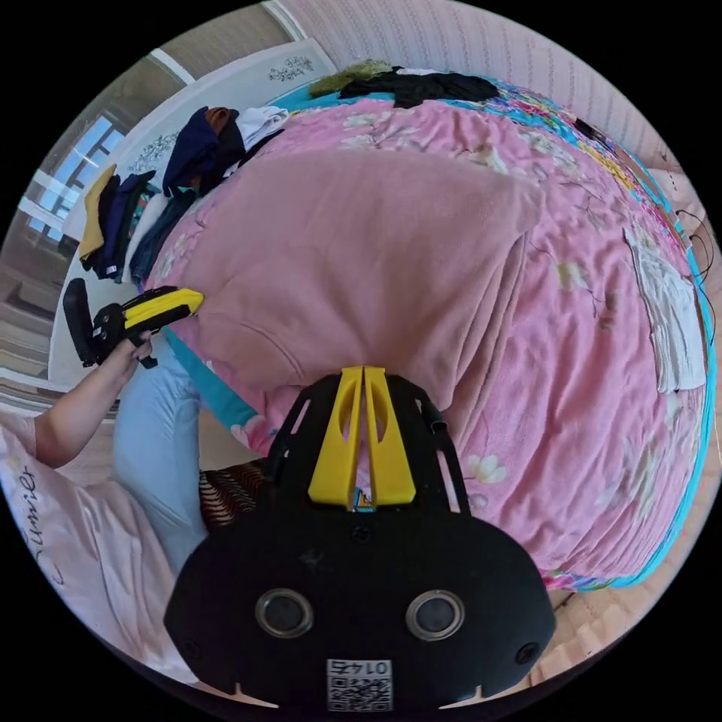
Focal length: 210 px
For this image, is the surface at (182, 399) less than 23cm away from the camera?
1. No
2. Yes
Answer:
1
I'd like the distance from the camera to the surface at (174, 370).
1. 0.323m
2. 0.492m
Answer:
1
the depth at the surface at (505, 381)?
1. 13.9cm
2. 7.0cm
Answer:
1
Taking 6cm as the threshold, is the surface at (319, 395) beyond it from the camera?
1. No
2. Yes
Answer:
2
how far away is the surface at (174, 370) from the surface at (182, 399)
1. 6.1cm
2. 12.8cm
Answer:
1
